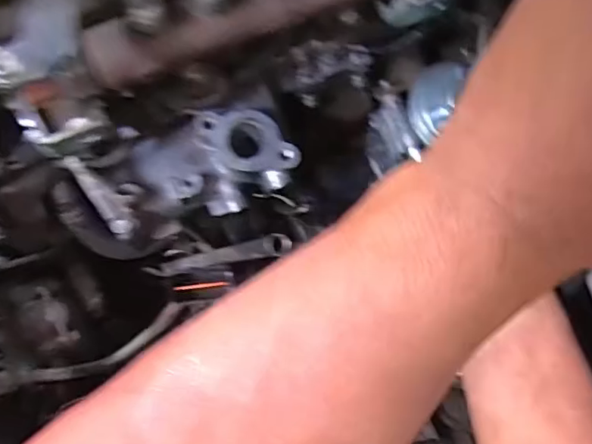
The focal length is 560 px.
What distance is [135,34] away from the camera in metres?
0.307

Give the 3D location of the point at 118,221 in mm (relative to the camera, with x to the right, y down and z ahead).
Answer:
(-117, 1, 379)

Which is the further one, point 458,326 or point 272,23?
point 272,23

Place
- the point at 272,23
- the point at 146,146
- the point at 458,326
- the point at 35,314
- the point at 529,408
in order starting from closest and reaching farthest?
the point at 458,326 → the point at 529,408 → the point at 272,23 → the point at 146,146 → the point at 35,314

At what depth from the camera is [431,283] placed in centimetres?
14.2

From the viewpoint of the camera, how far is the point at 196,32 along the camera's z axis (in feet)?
1.018

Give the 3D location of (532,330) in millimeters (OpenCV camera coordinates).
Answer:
(135, 62, 309)

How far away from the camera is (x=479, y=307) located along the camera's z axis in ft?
0.477

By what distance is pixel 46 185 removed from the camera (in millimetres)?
465

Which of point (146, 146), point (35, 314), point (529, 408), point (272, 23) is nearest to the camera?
point (529, 408)

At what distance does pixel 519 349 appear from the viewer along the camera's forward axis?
12.07 inches

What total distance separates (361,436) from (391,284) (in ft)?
0.132

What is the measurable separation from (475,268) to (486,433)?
0.196 metres

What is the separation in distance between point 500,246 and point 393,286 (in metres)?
0.031

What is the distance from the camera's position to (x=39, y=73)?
254 mm

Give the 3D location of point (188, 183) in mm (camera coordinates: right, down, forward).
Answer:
(-73, -25, 389)

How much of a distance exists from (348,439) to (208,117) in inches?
11.63

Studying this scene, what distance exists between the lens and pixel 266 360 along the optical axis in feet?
0.477

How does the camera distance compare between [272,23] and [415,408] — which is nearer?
[415,408]

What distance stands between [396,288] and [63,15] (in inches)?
7.82

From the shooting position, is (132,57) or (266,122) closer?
(132,57)

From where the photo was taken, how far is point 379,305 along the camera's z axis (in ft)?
0.465
